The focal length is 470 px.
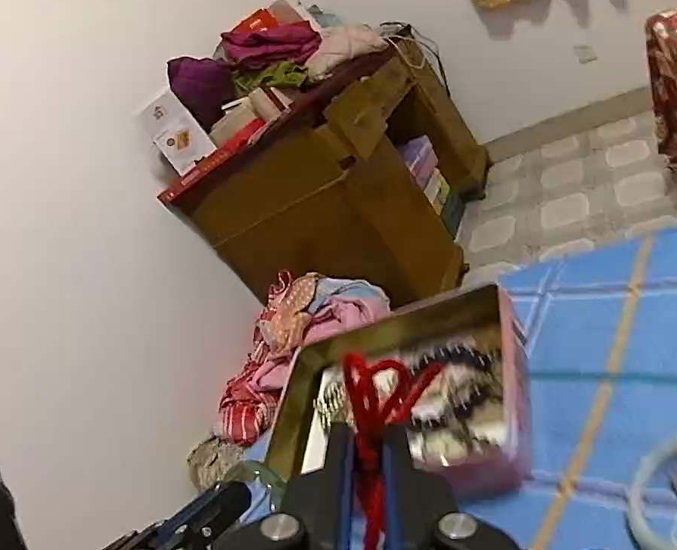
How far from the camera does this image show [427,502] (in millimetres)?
84

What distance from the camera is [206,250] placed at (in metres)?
1.483

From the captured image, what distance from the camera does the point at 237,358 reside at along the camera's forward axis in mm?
1466

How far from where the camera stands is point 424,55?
6.231 ft

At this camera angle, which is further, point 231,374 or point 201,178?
point 231,374

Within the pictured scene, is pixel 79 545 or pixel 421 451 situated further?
pixel 79 545

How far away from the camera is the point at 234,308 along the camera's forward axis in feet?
4.959

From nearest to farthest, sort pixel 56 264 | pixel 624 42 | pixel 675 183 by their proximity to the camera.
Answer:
pixel 56 264
pixel 675 183
pixel 624 42

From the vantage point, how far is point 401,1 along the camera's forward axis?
1.813 meters

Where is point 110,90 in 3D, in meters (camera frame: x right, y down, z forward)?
(-0.755, -0.627, 1.327)

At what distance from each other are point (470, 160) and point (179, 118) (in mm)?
1240

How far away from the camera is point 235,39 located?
4.832ft

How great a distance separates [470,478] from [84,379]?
1.109m

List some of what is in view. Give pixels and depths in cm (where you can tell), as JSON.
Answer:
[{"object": "tin", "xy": [480, 469], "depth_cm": 23.8}, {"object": "red cord", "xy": [374, 401]}]

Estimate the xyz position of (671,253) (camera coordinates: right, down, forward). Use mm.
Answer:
(252, -22, 287)

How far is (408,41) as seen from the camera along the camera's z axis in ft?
5.859

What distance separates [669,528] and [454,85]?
2141 mm

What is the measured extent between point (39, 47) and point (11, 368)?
3.285 feet
